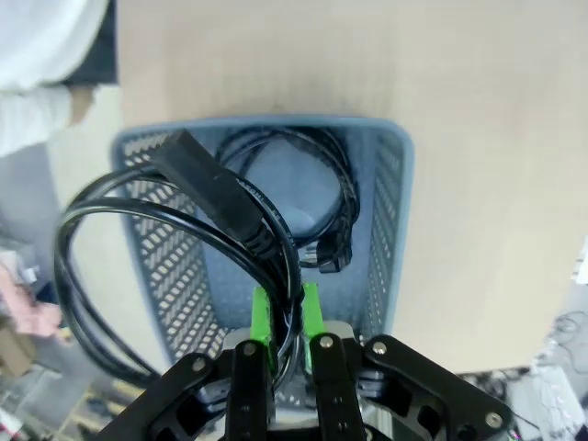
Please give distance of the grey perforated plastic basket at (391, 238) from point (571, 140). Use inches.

Straight line: 10.6 in.

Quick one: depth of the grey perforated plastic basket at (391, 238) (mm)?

Its depth is about 249 mm.

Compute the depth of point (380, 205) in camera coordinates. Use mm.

Point (380, 205) sits about 299 mm away.

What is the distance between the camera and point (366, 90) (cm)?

Around 30.3 cm.

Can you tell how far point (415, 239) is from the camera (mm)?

Roughly 361 mm from the viewpoint.

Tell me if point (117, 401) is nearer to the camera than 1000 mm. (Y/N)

N

